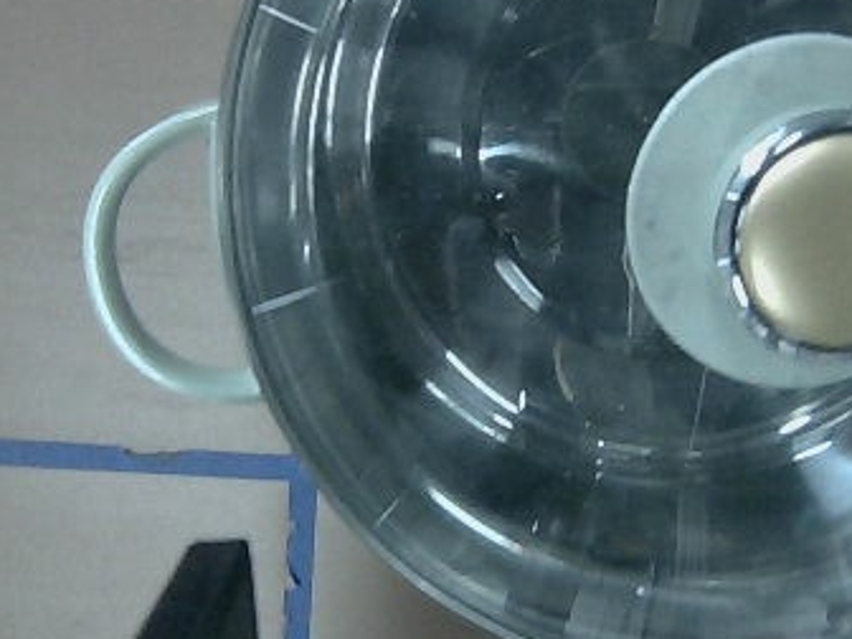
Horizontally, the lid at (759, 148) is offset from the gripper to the right.
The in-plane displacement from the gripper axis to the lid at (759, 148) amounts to 1.1 inches to the right and 2.0 inches up.
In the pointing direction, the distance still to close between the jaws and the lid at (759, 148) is 2.3 inches.
